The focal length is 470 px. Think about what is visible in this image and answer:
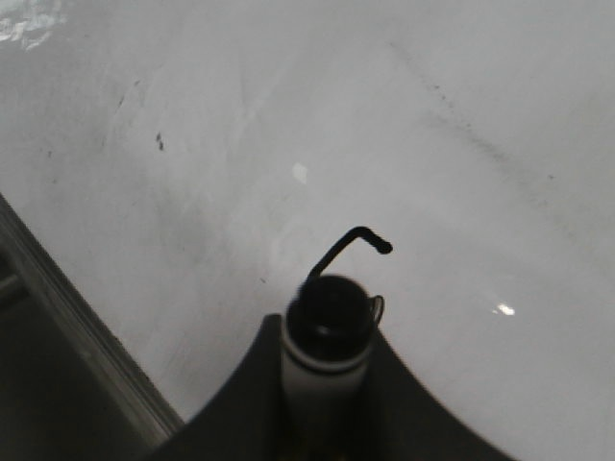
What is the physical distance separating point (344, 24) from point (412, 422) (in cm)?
14.6

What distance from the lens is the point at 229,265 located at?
19.0cm

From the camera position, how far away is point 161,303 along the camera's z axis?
0.667 ft

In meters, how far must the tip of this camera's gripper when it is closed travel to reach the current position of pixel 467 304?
0.059

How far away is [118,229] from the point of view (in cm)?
21.8

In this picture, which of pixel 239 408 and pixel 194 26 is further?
pixel 194 26

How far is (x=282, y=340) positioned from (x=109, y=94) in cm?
18.8

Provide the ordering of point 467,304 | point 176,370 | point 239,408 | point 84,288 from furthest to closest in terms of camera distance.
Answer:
point 84,288 > point 176,370 > point 467,304 > point 239,408

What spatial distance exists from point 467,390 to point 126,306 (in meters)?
0.146

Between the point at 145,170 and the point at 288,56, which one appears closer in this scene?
the point at 288,56

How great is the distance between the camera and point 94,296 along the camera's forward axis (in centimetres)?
21.9

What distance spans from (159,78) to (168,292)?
0.096 meters

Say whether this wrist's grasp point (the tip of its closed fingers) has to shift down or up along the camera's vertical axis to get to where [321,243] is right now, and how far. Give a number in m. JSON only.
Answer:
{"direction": "up", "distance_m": 0.023}

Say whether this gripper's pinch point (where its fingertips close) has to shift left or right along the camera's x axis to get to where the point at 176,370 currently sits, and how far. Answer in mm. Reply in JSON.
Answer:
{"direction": "left", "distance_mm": 57}

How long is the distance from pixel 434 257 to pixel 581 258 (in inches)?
1.64

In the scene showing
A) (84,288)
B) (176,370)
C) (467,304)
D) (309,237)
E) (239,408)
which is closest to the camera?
(239,408)

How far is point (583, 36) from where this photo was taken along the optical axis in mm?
138

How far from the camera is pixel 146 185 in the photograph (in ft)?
0.698

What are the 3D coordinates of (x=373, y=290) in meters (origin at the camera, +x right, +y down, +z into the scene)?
(0.022, 0.024, 0.164)

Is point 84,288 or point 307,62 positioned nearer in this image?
point 307,62

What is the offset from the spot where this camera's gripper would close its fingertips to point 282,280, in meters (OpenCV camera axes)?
(-0.012, -0.009, 0.062)

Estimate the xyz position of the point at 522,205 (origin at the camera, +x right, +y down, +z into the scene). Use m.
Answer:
(0.064, -0.005, 0.145)

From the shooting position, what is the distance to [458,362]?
15.0 cm

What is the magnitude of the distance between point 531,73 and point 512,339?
0.081 metres

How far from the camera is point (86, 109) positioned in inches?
9.24

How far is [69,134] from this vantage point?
0.239 meters

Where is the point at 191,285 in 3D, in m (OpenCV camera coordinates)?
(-0.050, 0.027, 0.197)
